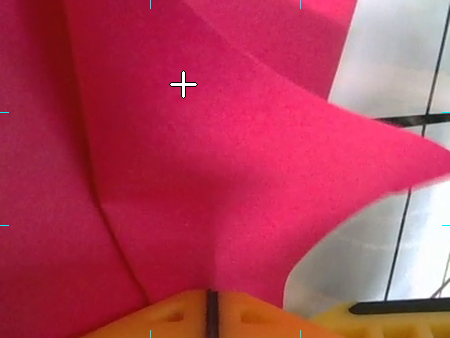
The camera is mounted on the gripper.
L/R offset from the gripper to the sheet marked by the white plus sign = Left by 0.5cm.
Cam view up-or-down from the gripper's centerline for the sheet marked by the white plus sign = Up.
